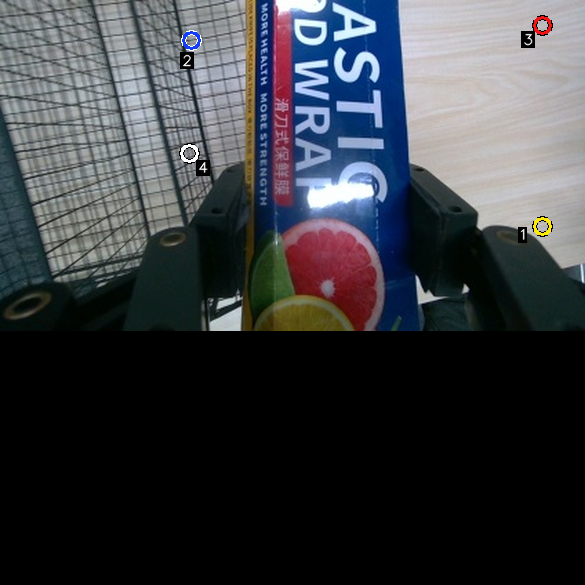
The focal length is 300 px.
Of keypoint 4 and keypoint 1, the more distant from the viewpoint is keypoint 1.
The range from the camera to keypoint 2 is 29.6 centimeters.
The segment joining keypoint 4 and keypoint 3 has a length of 42.4 centimeters.
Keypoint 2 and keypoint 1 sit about 47.5 centimeters from each other.
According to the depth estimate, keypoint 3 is 34.4 centimeters from the camera.
